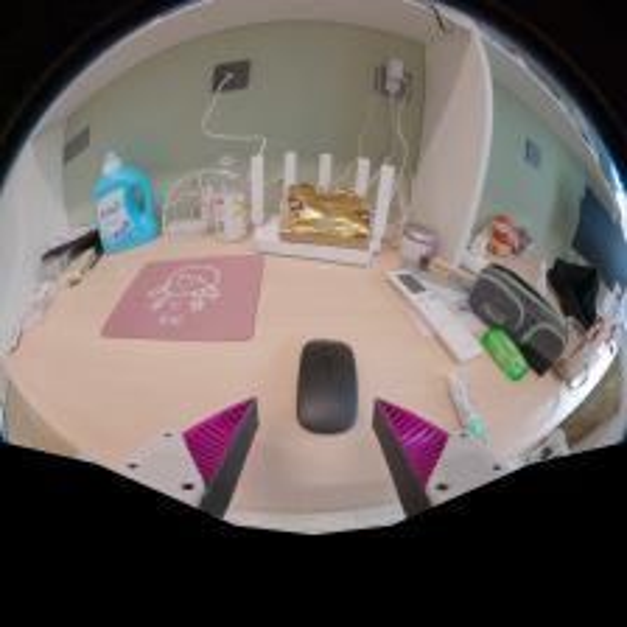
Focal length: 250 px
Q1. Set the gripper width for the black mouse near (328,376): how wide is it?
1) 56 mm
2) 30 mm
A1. 1)

